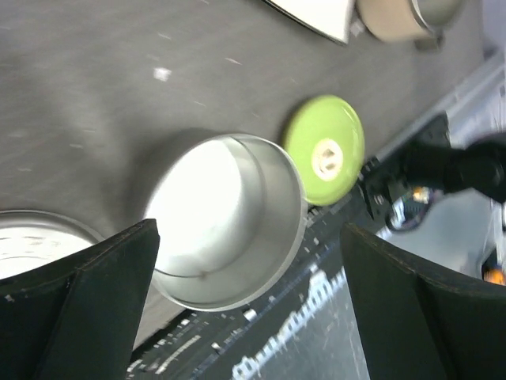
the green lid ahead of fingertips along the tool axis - 0.17 metres.
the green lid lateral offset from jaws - 0.08 metres to the right.
